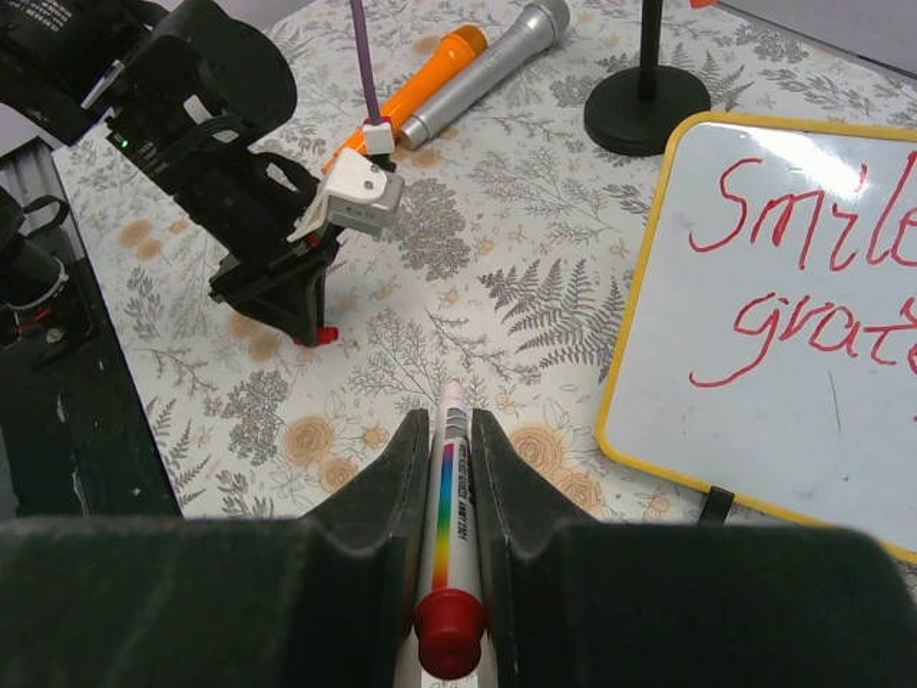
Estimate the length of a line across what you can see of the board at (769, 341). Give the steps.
Real size ≈ 21.4 cm
Edge pixels: (755, 508), (789, 121)
Size in the image = √((789 − 755)² + (508 − 121)²) = 388 px
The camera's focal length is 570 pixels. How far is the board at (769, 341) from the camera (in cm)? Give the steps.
Depth = focal length × real size ÷ size in the image = 570 × 21.4 ÷ 388 = 31.4 cm
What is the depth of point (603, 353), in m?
0.419
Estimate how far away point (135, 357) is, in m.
0.518
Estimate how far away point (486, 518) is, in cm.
8.3
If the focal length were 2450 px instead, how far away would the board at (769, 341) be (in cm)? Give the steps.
Depth = focal length × real size ÷ size in the image = 2450 × 21.4 ÷ 388 = 135.1 cm
